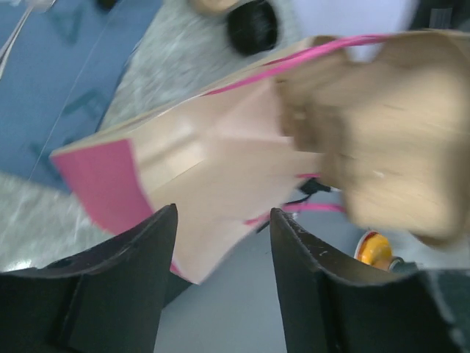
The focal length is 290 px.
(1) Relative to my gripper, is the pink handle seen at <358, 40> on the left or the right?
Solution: Right
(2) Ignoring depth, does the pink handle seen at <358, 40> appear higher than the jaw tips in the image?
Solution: Yes
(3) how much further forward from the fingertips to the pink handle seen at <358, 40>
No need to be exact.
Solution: Approximately 89 millimeters
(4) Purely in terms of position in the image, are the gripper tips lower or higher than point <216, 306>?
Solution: Higher
